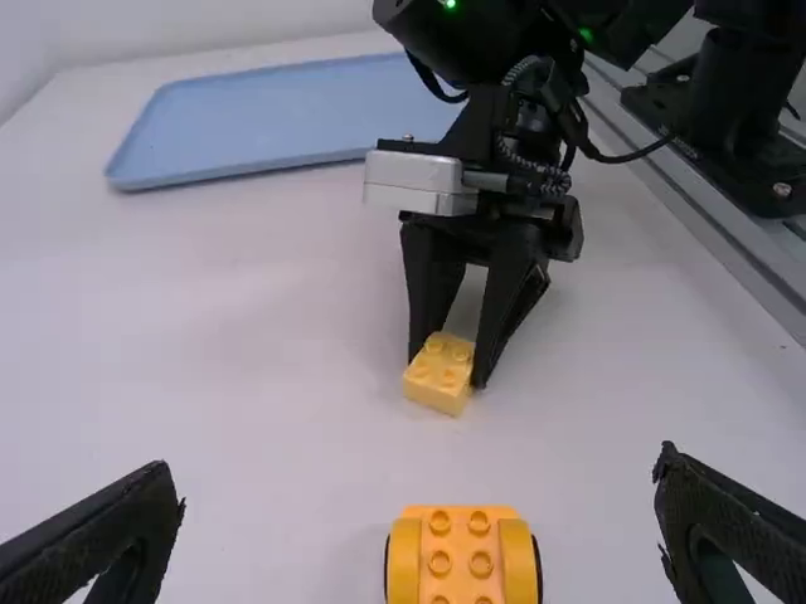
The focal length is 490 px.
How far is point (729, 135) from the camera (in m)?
0.344
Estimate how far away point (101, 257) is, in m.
0.390
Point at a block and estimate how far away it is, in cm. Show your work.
Pixel: (441, 374)
Endpoints: (427, 407), (457, 336)
Apparent size = √((457 − 427)² + (407 − 336)²) = 77 px
Physical size ≈ 4.2 cm
Depth = focal length × physical size / apparent size = 490 × 4.2 / 77 = 26.7 cm
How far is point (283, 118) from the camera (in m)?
0.552
